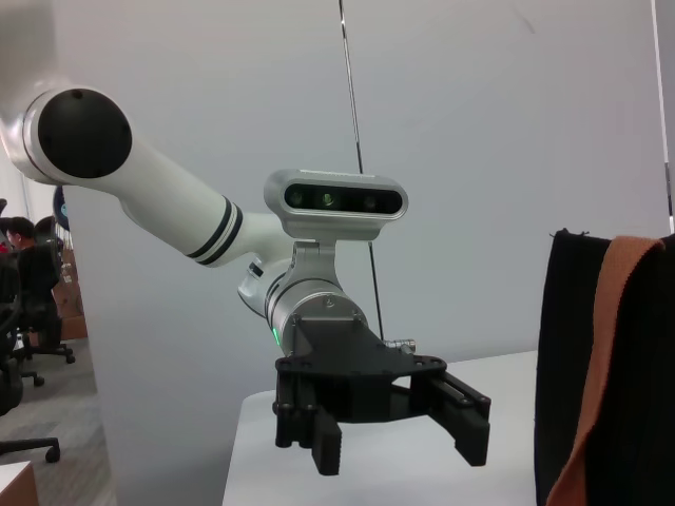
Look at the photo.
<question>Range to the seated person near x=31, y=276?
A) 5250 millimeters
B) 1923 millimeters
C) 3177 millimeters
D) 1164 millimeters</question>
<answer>C) 3177 millimeters</answer>
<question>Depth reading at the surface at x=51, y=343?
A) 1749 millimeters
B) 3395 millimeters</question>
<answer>B) 3395 millimeters</answer>
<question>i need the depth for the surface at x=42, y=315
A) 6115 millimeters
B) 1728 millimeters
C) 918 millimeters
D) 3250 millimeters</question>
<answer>D) 3250 millimeters</answer>
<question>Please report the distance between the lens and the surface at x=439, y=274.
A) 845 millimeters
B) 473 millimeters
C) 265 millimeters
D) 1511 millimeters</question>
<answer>A) 845 millimeters</answer>
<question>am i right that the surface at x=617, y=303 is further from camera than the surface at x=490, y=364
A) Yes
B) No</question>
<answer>B) No</answer>
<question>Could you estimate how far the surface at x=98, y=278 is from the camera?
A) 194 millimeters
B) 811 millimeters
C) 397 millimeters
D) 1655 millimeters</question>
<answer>B) 811 millimeters</answer>
